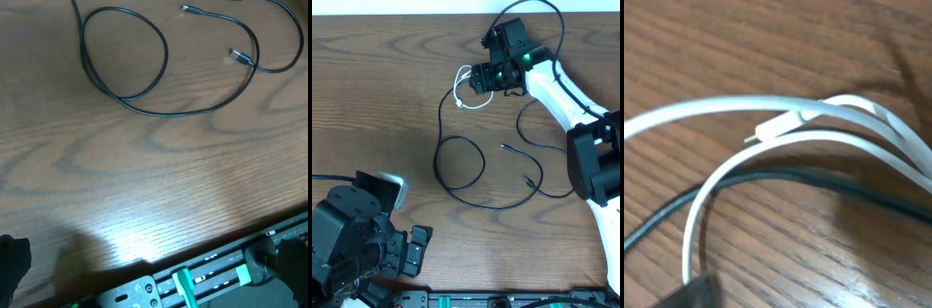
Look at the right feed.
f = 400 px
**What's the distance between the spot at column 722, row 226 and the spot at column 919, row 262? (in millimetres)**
72

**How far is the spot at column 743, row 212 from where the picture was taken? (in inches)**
5.8

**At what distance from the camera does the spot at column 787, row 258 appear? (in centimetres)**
13.7

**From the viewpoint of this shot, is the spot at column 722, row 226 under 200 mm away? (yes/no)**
Yes

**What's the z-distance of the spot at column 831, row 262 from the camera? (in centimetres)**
12.9

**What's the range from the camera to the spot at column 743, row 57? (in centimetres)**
15.0

